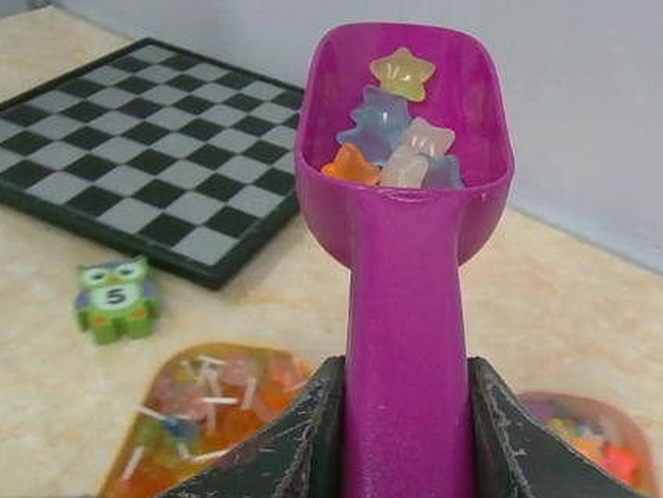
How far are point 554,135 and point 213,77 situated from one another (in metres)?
0.380

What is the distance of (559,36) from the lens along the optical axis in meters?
0.578

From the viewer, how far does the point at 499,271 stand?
57.7 centimetres

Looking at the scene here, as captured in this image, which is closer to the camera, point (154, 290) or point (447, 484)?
point (447, 484)

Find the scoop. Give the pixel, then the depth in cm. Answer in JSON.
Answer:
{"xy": [401, 198], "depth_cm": 15.1}

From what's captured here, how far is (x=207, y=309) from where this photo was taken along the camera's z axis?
52.3 centimetres

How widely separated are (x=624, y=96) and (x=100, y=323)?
45.6 centimetres

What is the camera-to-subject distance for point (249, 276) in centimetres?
55.5

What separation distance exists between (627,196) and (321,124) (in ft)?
1.600

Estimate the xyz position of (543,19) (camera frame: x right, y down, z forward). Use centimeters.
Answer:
(18.6, -20.1, 58.0)

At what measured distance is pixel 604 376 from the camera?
1.590ft

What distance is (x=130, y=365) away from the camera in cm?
47.7

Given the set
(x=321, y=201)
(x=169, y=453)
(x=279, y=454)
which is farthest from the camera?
(x=169, y=453)

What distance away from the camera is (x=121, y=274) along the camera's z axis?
521 millimetres

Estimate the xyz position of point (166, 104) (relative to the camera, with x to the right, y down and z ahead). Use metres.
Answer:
(-0.163, -0.145, 0.723)

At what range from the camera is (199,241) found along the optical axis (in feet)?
1.811

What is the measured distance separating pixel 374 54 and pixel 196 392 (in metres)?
0.238

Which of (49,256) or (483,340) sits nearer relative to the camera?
(483,340)
